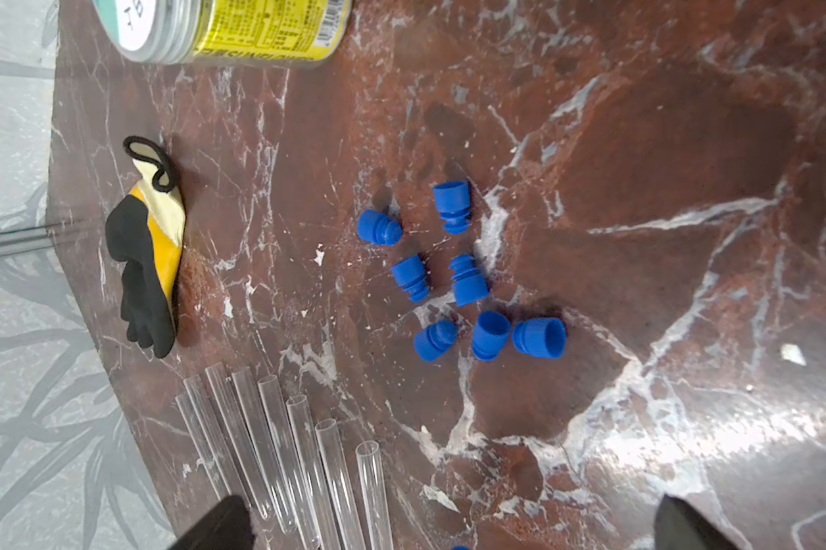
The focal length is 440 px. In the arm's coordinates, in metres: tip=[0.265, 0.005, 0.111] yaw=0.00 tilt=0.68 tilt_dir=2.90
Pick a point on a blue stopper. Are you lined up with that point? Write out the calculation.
Blue stopper: pixel (540, 337)
Going straight down, the gripper lands at: (619, 330)
Error right in the picture ≈ -0.026 m
Error up in the picture ≈ -0.004 m
Picture right, in the arm's axes = (cos(yaw), sin(yaw)) = (cos(0.00), sin(0.00)) = (1.000, 0.000)
Picture up, in the arm's axes = (-sin(yaw), cos(yaw)) = (0.000, 1.000)
Move = error right × picture right + error up × picture up = -0.026 × (1.000, 0.000) + (-0.004) × (0.000, 1.000) = (-0.026, -0.004) m
Goal = tip + move = (0.265, 0.005) + (-0.026, -0.004) = (0.239, 0.001) m
Length of the move = √((-0.026)² + (-0.004)²) = 0.026 m
Lined up (within 0.02 m)? 0.026 ≥ 0.02, so no
